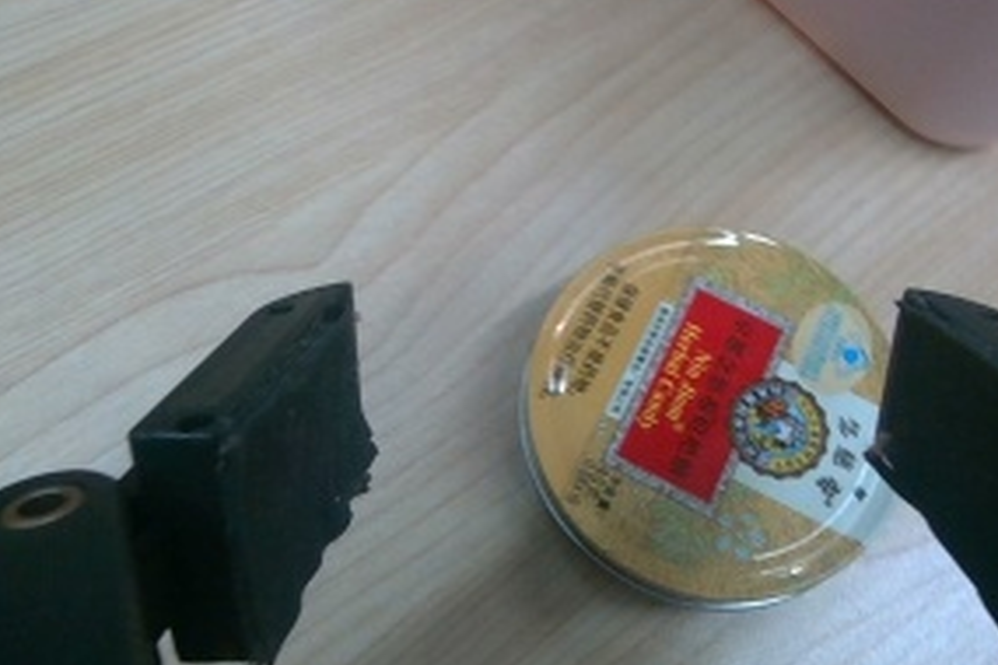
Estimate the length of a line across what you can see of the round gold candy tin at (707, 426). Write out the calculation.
True span ~ 6.9 cm
Edges: (707, 232), (707, 603)
Apparent span = 603 - 232 = 371 px
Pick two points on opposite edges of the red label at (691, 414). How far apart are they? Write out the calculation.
True span ~ 3.6 cm
Edges: (660, 477), (745, 308)
Apparent span = sqrt((745 - 660)**2 + (477 - 308)**2) = 189 px
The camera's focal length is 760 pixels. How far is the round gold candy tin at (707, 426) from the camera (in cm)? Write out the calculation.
Depth = focal length * true span / apparent span = 760 * 6.9 / 371 = 14.1 cm
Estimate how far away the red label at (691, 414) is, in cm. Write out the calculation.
Depth = focal length * true span / apparent span = 760 * 3.6 / 189 = 14.5 cm
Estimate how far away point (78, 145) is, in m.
0.181
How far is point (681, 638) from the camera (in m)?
0.146
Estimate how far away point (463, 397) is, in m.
0.162
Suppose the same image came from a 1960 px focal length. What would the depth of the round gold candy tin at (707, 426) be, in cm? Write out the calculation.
Depth = focal length * true span / apparent span = 1960 * 6.9 / 371 = 36.5 cm
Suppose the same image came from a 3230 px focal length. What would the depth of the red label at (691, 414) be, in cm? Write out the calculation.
Depth = focal length * true span / apparent span = 3230 * 3.6 / 189 = 61.5 cm
